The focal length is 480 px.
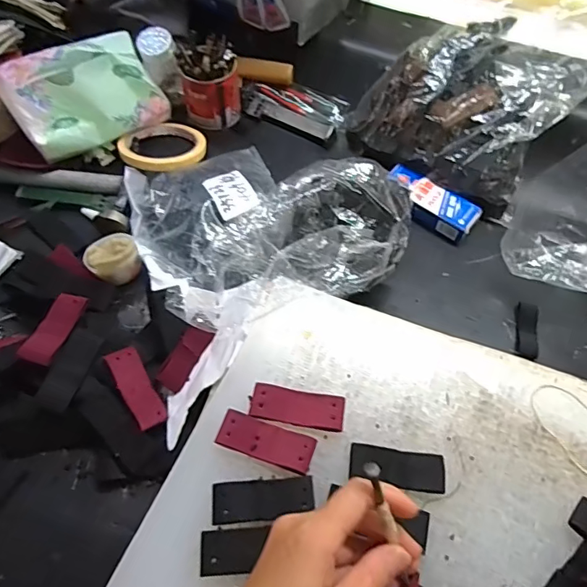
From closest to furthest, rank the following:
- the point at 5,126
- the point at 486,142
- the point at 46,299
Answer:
1. the point at 46,299
2. the point at 486,142
3. the point at 5,126

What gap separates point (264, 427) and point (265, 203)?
0.708ft

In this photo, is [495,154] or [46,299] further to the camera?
[495,154]

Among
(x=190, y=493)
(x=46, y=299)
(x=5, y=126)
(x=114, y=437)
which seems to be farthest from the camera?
(x=5, y=126)

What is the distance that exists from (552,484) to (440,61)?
1.325ft

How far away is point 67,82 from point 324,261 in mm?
317

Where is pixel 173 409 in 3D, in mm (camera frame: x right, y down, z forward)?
(-96, 93, 396)

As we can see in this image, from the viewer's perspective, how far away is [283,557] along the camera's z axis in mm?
257

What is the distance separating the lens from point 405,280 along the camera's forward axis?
48.7 centimetres

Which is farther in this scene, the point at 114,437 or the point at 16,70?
the point at 16,70

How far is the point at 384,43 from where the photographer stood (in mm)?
575

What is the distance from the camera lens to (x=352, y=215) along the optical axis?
43.1 centimetres

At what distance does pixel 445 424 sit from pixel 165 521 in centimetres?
20.5

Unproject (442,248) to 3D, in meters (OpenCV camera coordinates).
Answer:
(0.159, -0.049, 0.509)

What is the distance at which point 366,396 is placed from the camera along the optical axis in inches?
14.51

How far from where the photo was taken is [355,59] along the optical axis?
56.7cm

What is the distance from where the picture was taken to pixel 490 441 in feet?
1.162

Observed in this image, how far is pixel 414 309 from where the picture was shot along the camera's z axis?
470mm

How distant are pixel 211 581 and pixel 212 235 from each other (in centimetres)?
27.2

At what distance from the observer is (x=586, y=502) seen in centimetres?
33.1

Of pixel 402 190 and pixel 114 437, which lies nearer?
pixel 114 437

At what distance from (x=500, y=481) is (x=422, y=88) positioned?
37.7 centimetres

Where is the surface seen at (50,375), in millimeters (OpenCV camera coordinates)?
(-188, 63, 385)
